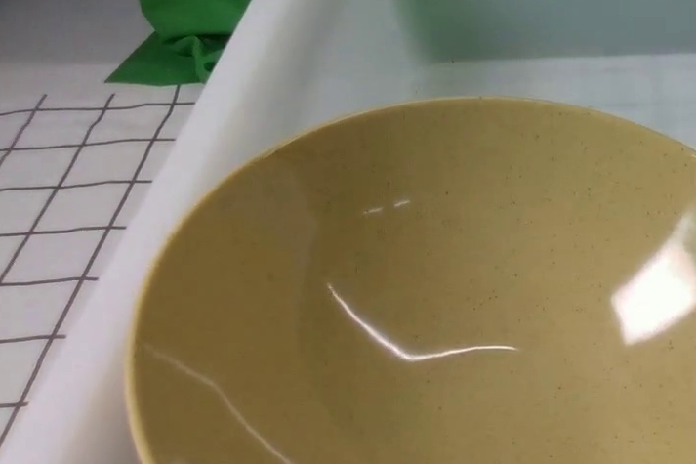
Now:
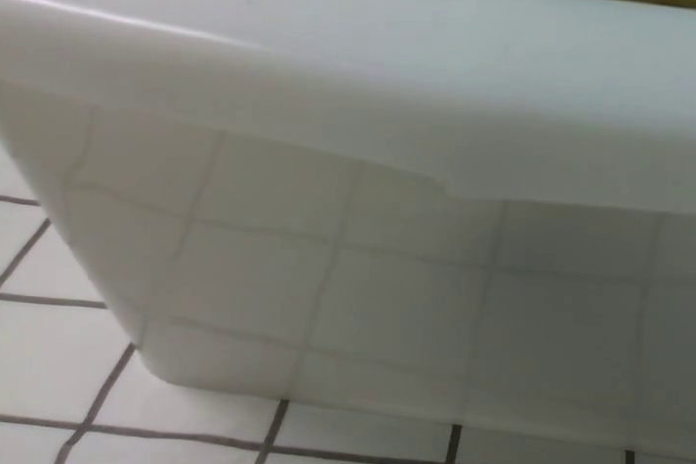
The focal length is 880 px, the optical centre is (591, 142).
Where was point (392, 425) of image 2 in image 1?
out of view
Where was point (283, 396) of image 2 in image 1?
out of view
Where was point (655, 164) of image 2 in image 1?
out of view
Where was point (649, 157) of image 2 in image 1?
out of view
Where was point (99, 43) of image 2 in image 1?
out of view
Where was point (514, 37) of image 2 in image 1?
out of view
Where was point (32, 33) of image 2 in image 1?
out of view
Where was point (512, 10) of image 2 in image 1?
out of view
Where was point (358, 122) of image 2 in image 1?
out of view
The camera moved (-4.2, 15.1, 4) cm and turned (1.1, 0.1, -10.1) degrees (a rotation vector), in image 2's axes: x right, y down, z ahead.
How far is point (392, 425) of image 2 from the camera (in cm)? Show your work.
Same point in image 1: out of view, so can't triangulate
Depth ≈ 26.4 cm
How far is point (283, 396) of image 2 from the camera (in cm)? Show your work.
Same point in image 1: out of view, so can't triangulate
Depth ≈ 26.2 cm
